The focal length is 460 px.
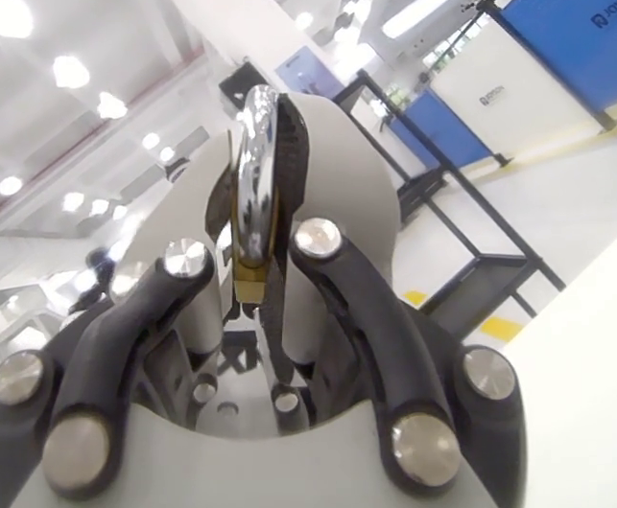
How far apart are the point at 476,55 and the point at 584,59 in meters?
0.685

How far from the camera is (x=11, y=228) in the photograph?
5783mm

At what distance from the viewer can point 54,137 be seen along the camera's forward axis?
5014mm

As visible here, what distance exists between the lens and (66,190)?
5909 millimetres

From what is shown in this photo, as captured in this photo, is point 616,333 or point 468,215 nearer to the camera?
point 616,333

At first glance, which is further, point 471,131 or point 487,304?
point 471,131

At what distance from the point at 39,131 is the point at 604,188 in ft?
16.941

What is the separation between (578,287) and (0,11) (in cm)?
408.6

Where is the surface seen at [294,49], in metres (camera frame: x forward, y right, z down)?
(3.329, -0.094, -1.571)

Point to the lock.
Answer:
(257, 174)

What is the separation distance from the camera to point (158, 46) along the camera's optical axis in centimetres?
479.6

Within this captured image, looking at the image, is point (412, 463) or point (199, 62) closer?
point (412, 463)

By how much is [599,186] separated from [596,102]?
2.277 ft

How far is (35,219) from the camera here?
6.052 meters

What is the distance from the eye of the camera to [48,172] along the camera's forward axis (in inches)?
213.73

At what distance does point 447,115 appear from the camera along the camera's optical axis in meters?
3.668

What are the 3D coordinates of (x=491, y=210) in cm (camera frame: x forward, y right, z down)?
(127.2, 48.9, -12.1)

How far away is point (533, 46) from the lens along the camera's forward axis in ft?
8.567
